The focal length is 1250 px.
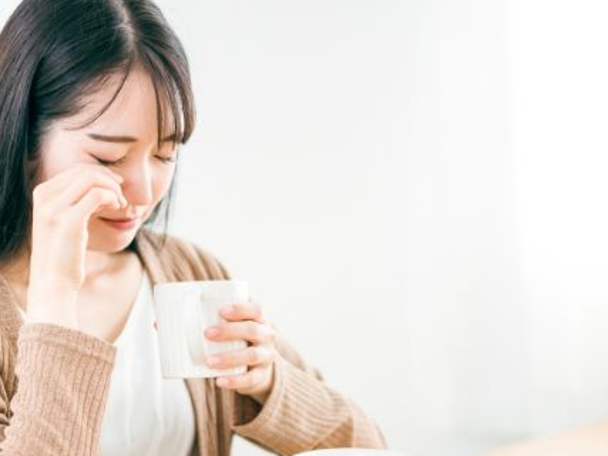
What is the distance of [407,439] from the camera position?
2.22 metres

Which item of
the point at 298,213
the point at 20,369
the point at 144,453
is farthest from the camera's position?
the point at 298,213

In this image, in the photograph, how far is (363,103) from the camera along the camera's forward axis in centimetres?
225

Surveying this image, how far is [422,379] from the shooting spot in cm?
217

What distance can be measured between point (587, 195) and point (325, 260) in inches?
21.0

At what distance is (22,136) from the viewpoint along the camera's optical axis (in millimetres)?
1297

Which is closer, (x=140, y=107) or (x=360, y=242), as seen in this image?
(x=140, y=107)

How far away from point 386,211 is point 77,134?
1024 mm

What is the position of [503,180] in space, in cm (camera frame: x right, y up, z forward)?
(33, 8, 208)

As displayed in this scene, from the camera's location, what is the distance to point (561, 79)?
202cm

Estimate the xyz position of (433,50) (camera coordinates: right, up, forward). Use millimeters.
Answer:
(221, 302, 2151)

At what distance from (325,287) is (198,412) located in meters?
0.91

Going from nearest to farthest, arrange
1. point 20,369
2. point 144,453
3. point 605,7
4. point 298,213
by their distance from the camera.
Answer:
point 20,369
point 144,453
point 605,7
point 298,213

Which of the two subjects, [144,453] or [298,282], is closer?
[144,453]

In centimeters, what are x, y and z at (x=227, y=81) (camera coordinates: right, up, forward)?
(-15, 28, 241)

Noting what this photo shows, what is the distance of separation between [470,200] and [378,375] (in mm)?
370

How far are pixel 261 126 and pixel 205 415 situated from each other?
3.33 ft

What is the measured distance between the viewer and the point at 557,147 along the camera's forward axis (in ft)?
6.65

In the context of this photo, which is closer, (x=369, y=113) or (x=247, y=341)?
(x=247, y=341)

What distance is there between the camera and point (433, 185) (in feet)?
7.08

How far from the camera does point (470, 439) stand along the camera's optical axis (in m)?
2.14

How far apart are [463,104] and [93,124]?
38.3 inches

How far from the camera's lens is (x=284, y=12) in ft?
7.65
